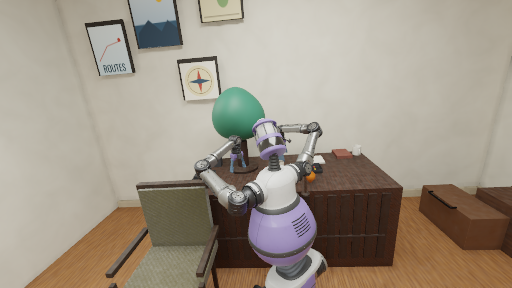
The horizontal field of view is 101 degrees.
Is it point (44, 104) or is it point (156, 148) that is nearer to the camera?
point (44, 104)

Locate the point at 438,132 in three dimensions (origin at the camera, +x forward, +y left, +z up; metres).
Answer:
(2.601, -2.230, 0.141)

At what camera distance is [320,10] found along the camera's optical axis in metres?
2.290

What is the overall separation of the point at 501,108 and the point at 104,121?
4.840m

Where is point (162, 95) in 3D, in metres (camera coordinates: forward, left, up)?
(2.670, 1.173, 0.608)

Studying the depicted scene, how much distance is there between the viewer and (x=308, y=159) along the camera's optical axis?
1.352m

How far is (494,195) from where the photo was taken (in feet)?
6.509

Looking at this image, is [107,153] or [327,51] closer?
[327,51]

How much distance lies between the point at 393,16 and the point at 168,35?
2.452 meters

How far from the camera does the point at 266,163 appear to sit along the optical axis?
90.93 inches

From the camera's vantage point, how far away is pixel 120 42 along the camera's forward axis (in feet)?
8.001

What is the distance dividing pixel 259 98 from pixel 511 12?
2741mm

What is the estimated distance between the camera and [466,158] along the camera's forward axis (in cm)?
267.6

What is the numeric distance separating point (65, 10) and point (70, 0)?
5.17 inches

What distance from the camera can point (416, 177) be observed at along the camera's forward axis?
279.1cm

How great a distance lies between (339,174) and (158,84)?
7.602 feet

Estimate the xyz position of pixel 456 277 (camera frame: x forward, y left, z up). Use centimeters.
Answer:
(172.6, -162.6, -108.3)

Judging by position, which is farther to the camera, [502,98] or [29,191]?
[502,98]

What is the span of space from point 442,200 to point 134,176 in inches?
147.58

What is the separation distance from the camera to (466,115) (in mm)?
2522

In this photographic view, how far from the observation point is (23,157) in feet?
6.645
